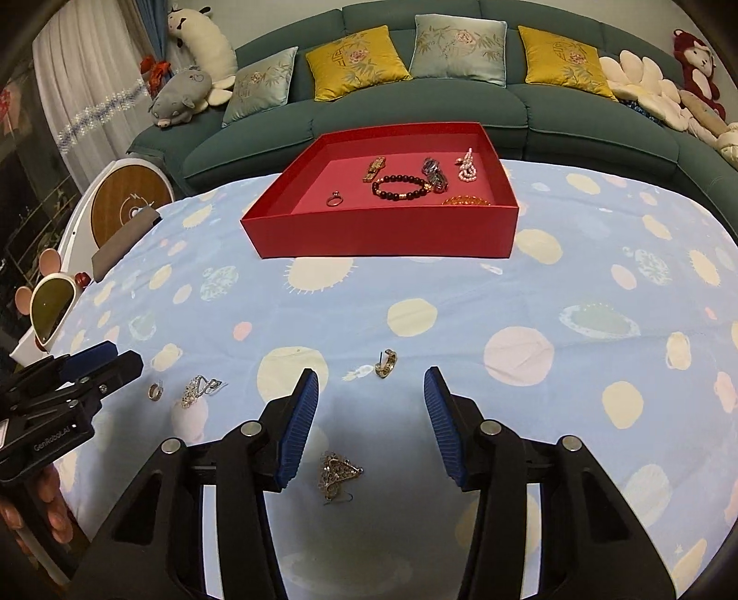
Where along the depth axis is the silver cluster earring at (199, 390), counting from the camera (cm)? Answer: 18.7
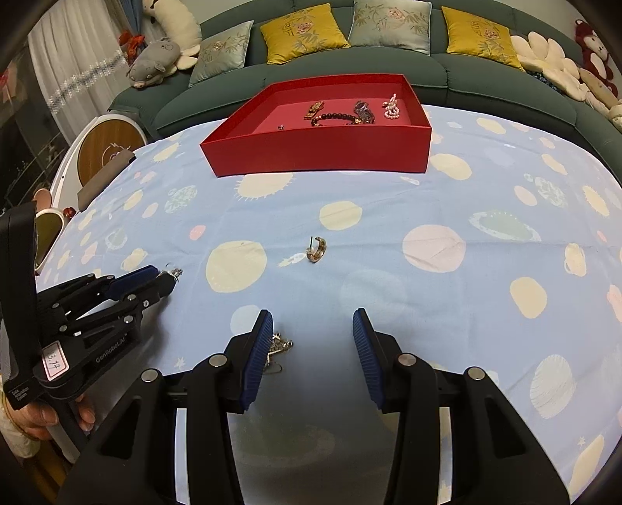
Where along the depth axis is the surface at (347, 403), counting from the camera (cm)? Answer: 10.8
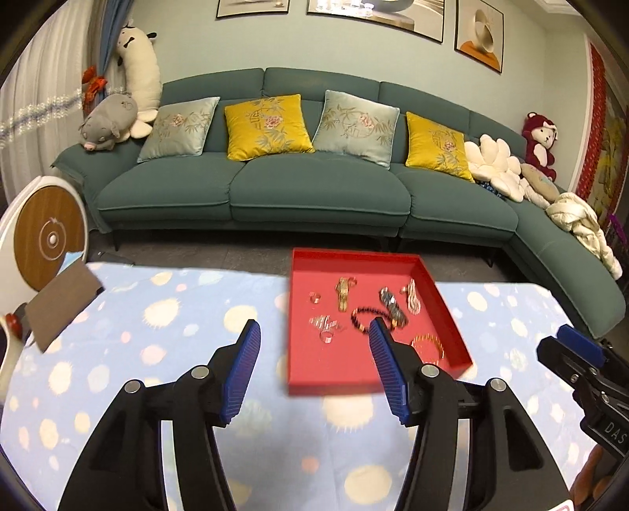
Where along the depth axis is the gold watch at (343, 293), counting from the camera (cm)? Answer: 40.0
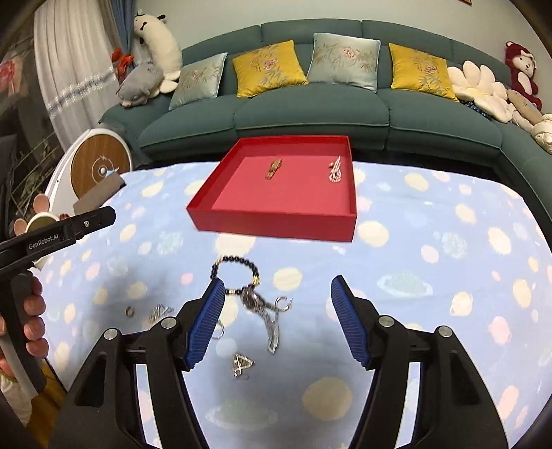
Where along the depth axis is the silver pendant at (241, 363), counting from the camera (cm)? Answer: 18.6
